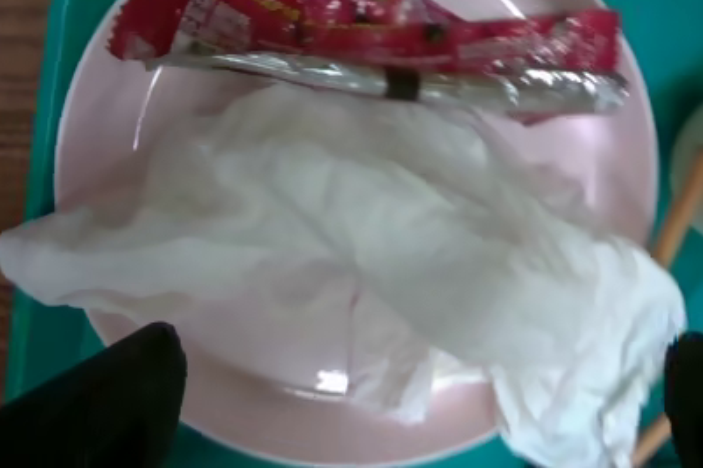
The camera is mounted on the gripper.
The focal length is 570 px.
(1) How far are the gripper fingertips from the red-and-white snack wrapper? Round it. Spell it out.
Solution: Ten centimetres
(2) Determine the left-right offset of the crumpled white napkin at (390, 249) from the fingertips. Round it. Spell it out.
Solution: One centimetre to the left
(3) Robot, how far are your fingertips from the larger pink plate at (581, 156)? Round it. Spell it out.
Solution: Thirteen centimetres
